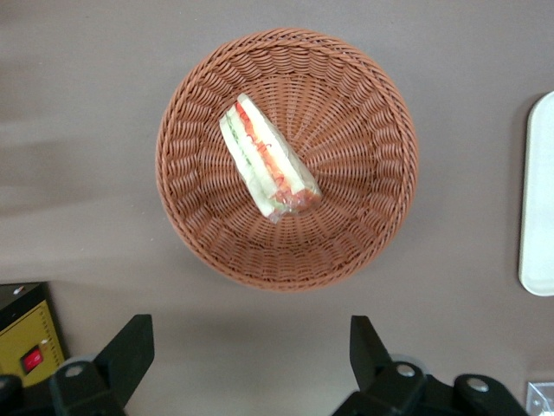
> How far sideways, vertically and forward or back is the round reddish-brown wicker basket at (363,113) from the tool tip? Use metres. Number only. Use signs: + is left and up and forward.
[-0.112, 0.127, 0.251]
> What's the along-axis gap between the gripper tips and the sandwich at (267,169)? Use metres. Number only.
0.166
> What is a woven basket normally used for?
It is normally used for holding or carrying things such as food.
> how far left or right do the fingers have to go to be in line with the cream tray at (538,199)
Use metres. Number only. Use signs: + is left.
-0.344
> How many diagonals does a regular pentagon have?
A regular pentagon has five diagonals.
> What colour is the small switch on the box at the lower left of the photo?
Red
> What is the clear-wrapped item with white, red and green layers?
It is a wrapped sandwich.
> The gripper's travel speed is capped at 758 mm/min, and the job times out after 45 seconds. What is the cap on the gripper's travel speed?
The gripper's travel speed is capped at 758 mm/min.
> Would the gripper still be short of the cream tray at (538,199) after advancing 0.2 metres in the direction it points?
yes
